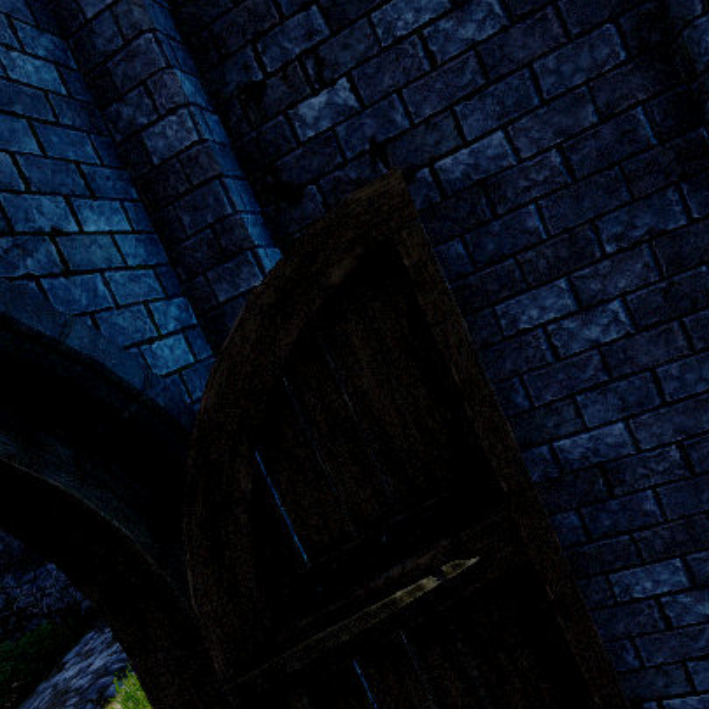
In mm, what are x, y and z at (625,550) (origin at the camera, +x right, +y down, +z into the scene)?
(1369, 986, 2815)

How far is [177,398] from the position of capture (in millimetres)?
2104

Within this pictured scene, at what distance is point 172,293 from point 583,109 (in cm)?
210

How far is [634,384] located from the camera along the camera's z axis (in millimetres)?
2637

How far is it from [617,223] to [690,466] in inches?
47.5

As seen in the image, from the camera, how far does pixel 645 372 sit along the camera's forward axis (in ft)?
8.57

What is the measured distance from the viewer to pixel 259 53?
2799 millimetres

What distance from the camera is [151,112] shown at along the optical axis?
272 centimetres

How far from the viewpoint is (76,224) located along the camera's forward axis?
92.8 inches

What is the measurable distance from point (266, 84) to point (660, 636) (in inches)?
136

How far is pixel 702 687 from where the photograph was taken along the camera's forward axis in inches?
112

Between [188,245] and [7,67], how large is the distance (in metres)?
1.01

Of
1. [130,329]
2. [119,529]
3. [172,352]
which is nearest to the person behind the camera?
[119,529]

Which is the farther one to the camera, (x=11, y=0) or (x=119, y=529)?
(x=11, y=0)

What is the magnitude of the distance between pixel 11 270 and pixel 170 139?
109 cm

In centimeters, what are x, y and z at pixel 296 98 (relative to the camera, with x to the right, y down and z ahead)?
(-29, -128, 280)

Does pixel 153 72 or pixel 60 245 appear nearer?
pixel 60 245

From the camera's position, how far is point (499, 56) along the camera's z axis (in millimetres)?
2504

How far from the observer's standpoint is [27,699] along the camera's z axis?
938cm

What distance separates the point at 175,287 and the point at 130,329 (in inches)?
18.6

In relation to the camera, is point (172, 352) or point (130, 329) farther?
point (172, 352)

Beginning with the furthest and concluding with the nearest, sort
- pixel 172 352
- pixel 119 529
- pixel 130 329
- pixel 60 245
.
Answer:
pixel 172 352, pixel 130 329, pixel 60 245, pixel 119 529

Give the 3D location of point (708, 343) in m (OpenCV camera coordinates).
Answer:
(1.61, -0.05, 2.51)
